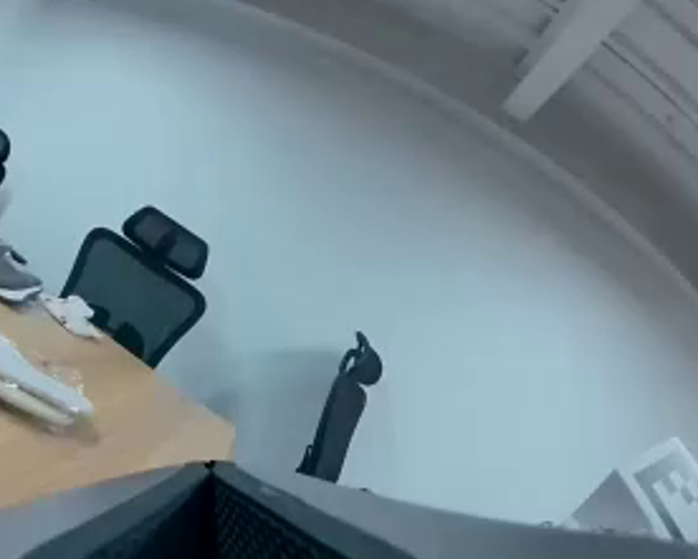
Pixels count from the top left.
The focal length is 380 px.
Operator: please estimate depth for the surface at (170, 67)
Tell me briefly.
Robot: From the lens, the surface at (170, 67) is about 1955 mm away.
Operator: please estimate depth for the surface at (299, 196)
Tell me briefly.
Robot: From the lens, the surface at (299, 196) is about 1959 mm away.
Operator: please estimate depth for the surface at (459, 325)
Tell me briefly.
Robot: From the lens, the surface at (459, 325) is about 2024 mm away.
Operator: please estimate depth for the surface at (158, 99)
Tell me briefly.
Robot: From the lens, the surface at (158, 99) is about 1902 mm away.
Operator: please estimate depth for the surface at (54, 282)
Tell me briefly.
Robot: From the lens, the surface at (54, 282) is about 1605 mm away.
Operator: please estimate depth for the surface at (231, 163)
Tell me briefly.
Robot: From the lens, the surface at (231, 163) is about 1917 mm away.
